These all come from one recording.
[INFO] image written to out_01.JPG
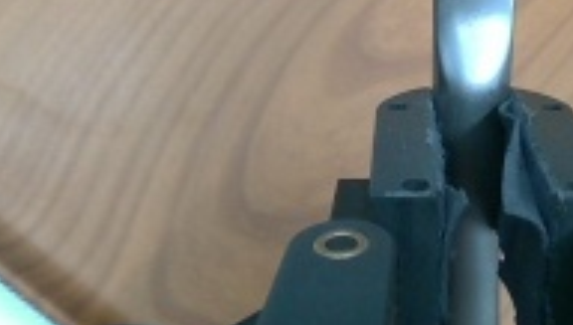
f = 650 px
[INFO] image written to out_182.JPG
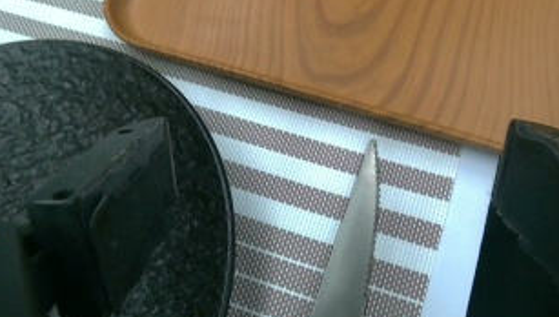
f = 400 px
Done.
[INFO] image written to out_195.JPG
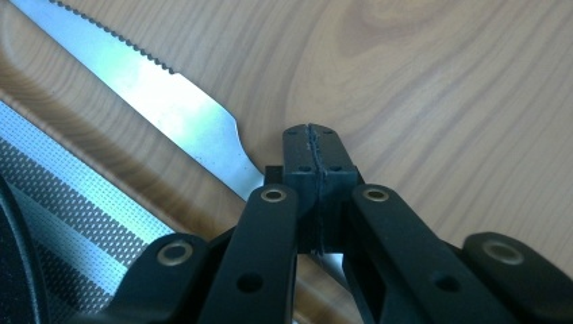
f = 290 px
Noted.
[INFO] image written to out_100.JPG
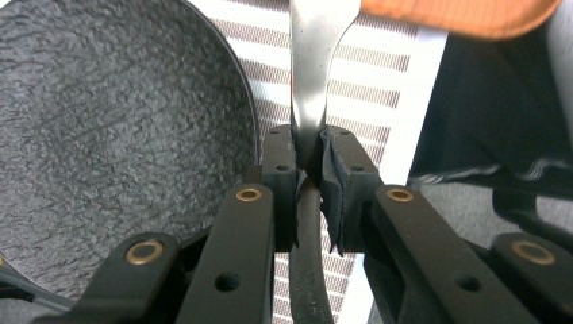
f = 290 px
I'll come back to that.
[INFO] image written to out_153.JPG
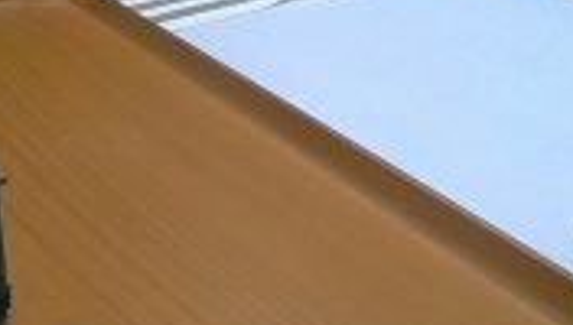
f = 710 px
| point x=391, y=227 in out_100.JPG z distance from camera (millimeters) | 65 |
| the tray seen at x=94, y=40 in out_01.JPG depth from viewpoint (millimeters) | 185 |
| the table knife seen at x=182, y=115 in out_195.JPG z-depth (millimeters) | 105 |
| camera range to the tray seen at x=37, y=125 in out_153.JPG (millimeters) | 280 |
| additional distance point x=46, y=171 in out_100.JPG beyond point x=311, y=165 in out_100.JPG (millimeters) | 104 |
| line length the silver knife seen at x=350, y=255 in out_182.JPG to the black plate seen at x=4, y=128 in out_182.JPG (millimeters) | 176 |
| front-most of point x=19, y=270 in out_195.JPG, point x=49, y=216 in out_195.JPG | point x=19, y=270 in out_195.JPG |
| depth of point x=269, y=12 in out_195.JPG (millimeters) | 110 |
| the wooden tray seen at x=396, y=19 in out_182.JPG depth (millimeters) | 200 |
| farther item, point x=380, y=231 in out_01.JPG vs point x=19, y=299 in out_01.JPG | point x=19, y=299 in out_01.JPG |
